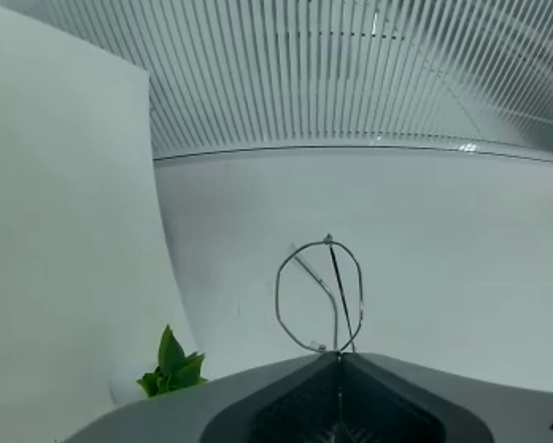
Q1. Is point (x=436, y=181) nearer to the camera than point (x=175, y=48), or the other way round?
A1. Point (x=175, y=48).

Q2. Of point (x=275, y=196) and point (x=228, y=56), is the latter farther from the camera?
A2. No.

Q3. how far apart point (x=474, y=196) and point (x=436, y=181)
A3. 14 centimeters.

Q4. distance camera point (x=358, y=84)
A4. 49 centimeters.

Q5. distance camera point (x=474, y=196)
A5. 56 centimeters.

